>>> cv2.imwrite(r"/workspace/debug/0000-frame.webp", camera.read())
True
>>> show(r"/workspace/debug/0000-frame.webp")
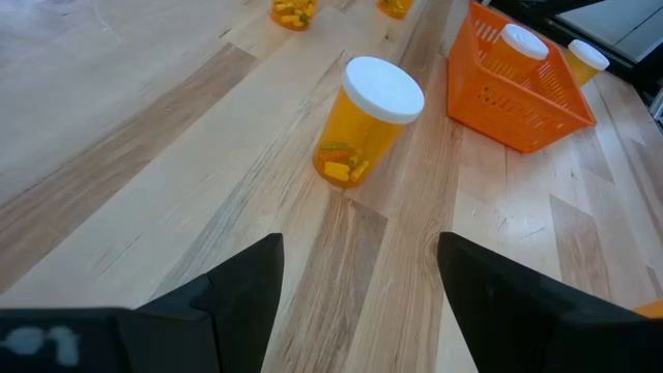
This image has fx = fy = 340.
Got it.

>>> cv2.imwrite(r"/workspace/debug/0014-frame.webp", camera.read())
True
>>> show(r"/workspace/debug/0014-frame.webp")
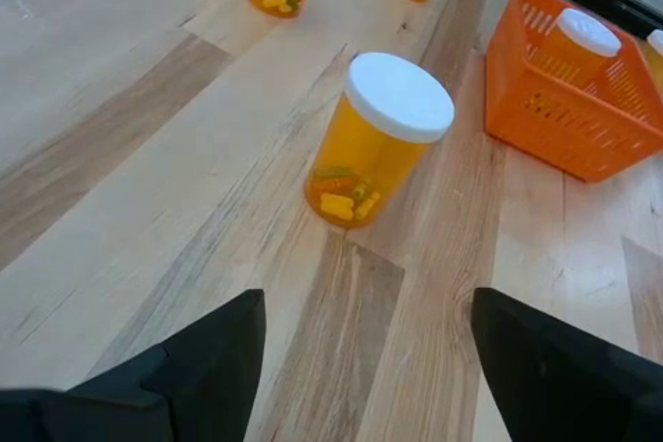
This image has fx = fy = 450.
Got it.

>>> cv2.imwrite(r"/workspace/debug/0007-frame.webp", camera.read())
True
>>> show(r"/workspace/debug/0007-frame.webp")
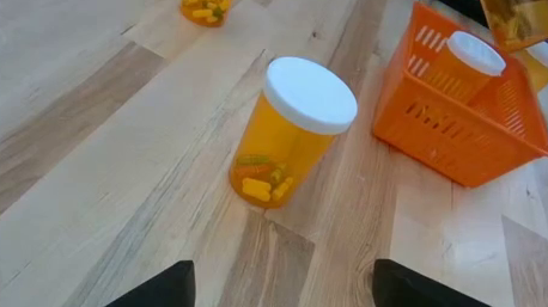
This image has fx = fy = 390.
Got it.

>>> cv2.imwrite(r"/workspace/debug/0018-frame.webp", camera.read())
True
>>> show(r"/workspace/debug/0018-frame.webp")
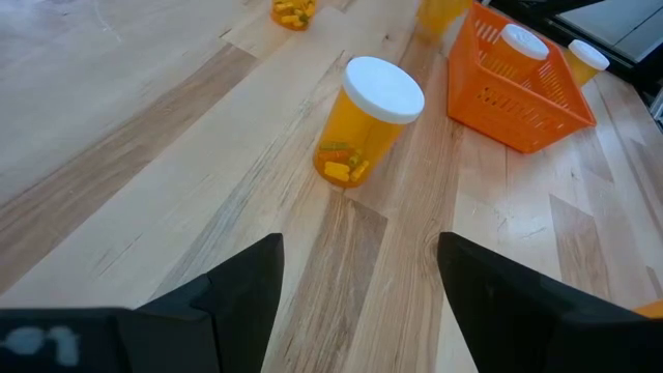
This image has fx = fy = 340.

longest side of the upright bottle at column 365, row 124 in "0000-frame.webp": 3 inches
